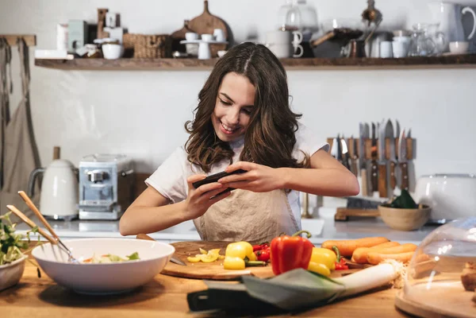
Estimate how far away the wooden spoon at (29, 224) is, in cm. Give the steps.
Edge pixels: (7, 204), (57, 243)
Real span across the view ≈ 14.3 cm
Apparent span = √((57 − 7)² + (243 − 204)²) = 63 px
Focal length ≈ 640 px
Distance from the camera = focal length × real span / apparent span = 640 × 14.3 / 63 = 145.3 cm
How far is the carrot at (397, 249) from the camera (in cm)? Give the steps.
Edge pixels: (372, 251), (417, 246)
Real span across the view ≈ 12.3 cm
Apparent span = √((417 − 372)² + (251 − 246)²) = 45 px
Distance from the camera = focal length × real span / apparent span = 640 × 12.3 / 45 = 174.9 cm
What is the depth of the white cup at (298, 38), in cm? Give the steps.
Edge pixels: (296, 31), (296, 45)
Real span across the view ≈ 8.2 cm
Apparent span = 45 − 31 = 14 px
Distance from the camera = focal length × real span / apparent span = 640 × 8.2 / 14 = 374.9 cm
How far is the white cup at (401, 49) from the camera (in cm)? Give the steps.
Edge pixels: (399, 40), (399, 57)
Real span across the view ≈ 9.2 cm
Apparent span = 57 − 40 = 17 px
Distance from the camera = focal length × real span / apparent span = 640 × 9.2 / 17 = 346.4 cm
